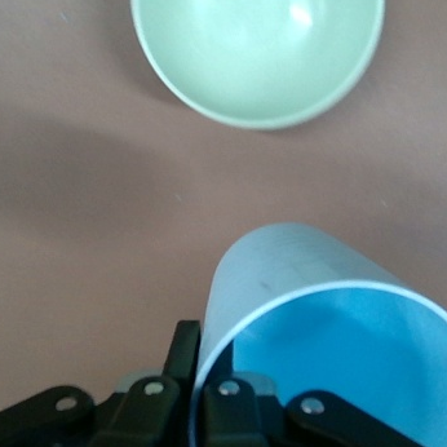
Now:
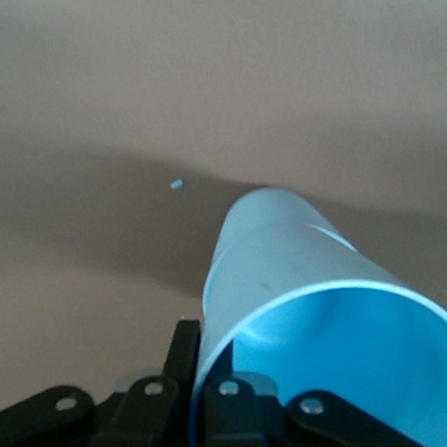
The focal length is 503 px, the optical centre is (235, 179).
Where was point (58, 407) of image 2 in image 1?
on the gripper
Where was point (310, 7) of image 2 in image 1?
out of view
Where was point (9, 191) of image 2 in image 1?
out of view
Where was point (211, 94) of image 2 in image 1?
hidden
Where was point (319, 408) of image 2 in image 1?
on the gripper
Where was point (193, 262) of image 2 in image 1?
out of view
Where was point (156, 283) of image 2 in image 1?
out of view
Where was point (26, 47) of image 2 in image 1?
hidden
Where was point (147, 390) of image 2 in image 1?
on the gripper
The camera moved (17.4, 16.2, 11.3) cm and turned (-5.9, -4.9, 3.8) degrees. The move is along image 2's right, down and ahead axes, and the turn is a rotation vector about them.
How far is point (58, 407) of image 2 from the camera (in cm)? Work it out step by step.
Match in image 1: it moves with the camera, so can't triangulate
Estimated depth: about 10.8 cm
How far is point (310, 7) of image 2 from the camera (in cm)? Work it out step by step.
Match in image 1: out of view, so can't triangulate
Estimated depth: about 26.4 cm
